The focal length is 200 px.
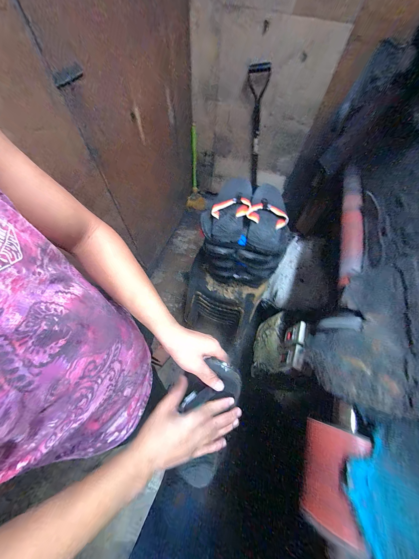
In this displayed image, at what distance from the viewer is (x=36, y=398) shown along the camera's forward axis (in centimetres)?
19.5

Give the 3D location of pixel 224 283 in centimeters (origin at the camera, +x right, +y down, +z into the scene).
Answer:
(5.4, 1.6, 72.3)

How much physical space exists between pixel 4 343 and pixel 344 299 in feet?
1.484

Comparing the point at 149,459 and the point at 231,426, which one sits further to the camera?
the point at 231,426

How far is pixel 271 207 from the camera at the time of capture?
58.1cm

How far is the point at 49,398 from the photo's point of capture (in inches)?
8.30

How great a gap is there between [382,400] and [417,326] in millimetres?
98

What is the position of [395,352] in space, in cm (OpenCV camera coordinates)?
(22.8, 9.0, 23.9)

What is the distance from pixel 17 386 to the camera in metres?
0.177

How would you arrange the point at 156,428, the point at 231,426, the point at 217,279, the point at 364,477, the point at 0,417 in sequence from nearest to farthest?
the point at 0,417, the point at 364,477, the point at 156,428, the point at 231,426, the point at 217,279

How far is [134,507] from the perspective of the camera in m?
0.816

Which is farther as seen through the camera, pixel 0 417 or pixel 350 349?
pixel 350 349

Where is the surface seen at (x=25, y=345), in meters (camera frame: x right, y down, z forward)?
(-0.181, 0.065, 0.191)

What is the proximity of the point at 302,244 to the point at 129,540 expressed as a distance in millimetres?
1329

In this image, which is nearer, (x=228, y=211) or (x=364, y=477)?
(x=364, y=477)

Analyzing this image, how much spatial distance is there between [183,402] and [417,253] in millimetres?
430

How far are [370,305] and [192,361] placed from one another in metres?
0.282

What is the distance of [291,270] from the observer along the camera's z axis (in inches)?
31.48

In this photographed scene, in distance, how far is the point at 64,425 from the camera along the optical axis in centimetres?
24.8

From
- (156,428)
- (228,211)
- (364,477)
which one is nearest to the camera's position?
(364,477)

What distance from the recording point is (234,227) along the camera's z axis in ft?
1.818

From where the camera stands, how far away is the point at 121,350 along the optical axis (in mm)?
323

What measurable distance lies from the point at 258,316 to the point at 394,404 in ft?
2.288
